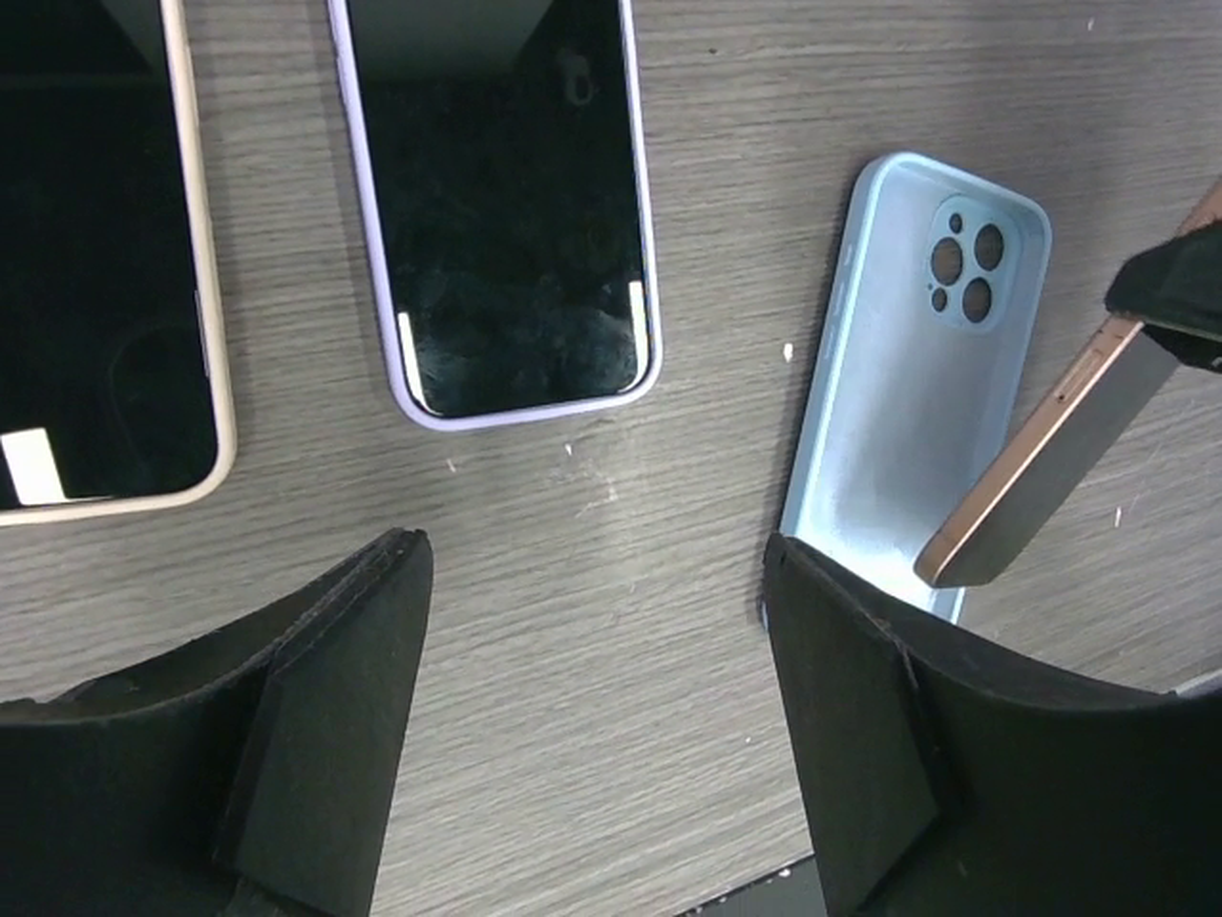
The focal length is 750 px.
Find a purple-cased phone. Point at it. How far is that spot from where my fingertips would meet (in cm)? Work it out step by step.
Where the fingertips would meet: pixel (595, 554), depth: about 14.9 cm
Purple-cased phone: pixel (506, 211), depth: about 19.3 cm
Ahead = object depth - fingertip depth = 19.3 - 14.9 = 4.4 cm
Right of the fingertips: about -2.4 cm
Down from the fingertips: about -8.3 cm
Distance = sqrt(ahead^2 + right^2 + down^2) = sqrt(4.4^2 + (-2.4)^2 + (-8.3)^2) = 9.7 cm
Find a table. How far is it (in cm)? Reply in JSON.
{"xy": [631, 574], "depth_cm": 23.5}
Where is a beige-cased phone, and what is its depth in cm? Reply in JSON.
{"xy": [96, 287], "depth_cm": 16.2}
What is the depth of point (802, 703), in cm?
12.3
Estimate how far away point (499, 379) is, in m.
0.198
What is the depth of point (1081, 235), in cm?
28.6
